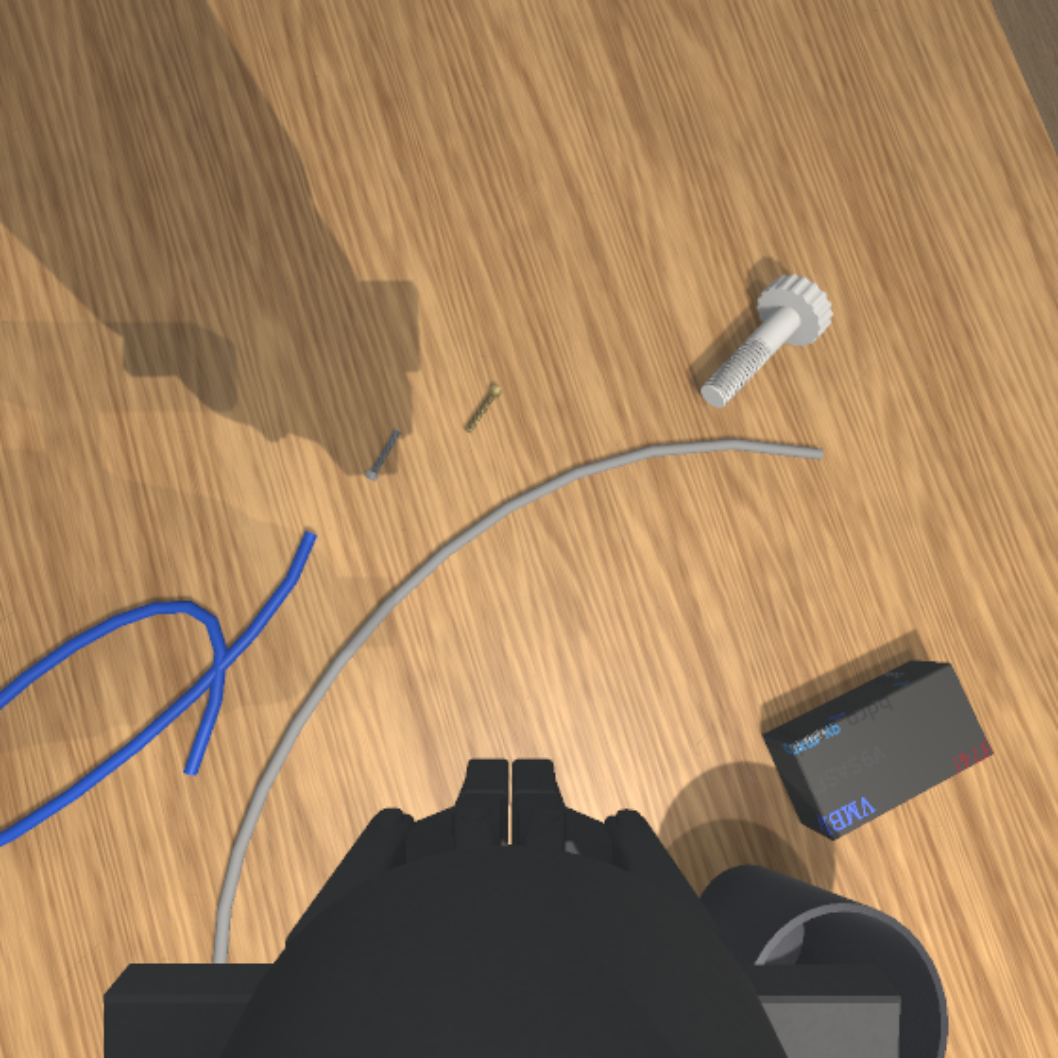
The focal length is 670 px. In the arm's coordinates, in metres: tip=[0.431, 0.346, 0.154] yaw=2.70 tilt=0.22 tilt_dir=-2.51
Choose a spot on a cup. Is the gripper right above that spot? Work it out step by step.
Cup: at (830, 939)
Where the gripper would land: (473, 704)
Offset right in the image ~ 0.166 m
Offset up in the image ~ -0.105 m
Image right, in the arm's axes = (cos(yaw), sin(yaw)) = (cos(2.70), sin(2.70)) = (-0.904, 0.427)
Image up, in the arm's axes = (-sin(yaw), cos(yaw)) = (-0.427, -0.904)
Move = offset right * image right + offset up * image up = 0.166 * (-0.904, 0.427) + (-0.105) * (-0.427, -0.904) = (-0.105, 0.166) m
New position = tip + move = (0.431, 0.346) + (-0.105, 0.166) = (0.326, 0.512) m
Distance to move = sqrt((-0.105)**2 + 0.166**2) = 0.196 m
Lined up (within 0.02 m)? 0.196 >= 0.02, so no
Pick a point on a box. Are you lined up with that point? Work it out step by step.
Box: at (877, 747)
Where the gripper would land: (473, 704)
Offset right in the image ~ 0.190 m
Offset up in the image ~ -0.019 m
Image right, in the arm's axes = (cos(yaw), sin(yaw)) = (cos(2.70), sin(2.70)) = (-0.904, 0.427)
Image up, in the arm's axes = (-sin(yaw), cos(yaw)) = (-0.427, -0.904)
Move = offset right * image right + offset up * image up = 0.190 * (-0.904, 0.427) + (-0.019) * (-0.427, -0.904) = (-0.164, 0.098) m
New position = tip + move = (0.431, 0.346) + (-0.164, 0.098) = (0.267, 0.444) m
Distance to move = sqrt((-0.164)**2 + 0.098**2) = 0.191 m
Lined up (within 0.02 m)? 0.191 >= 0.02, so no
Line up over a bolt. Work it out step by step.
Bolt: at (382, 456)
Where the gripper would land: (473, 704)
Offset right in the image ~ -0.048 m
Offset up in the image ~ 0.121 m
Image right, in the arm's axes = (cos(yaw), sin(yaw)) = (cos(2.70), sin(2.70)) = (-0.904, 0.427)
Image up, in the arm's axes = (-sin(yaw), cos(yaw)) = (-0.427, -0.904)
Move = offset right * image right + offset up * image up = -0.048 * (-0.904, 0.427) + 0.121 * (-0.427, -0.904) = (-0.008, -0.130) m
New position = tip + move = (0.431, 0.346) + (-0.008, -0.130) = (0.423, 0.216) m
Distance to move = sqrt((-0.008)**2 + (-0.130)**2) = 0.130 m
Lined up before moving (within 0.02 m)? 0.130 >= 0.02, so no
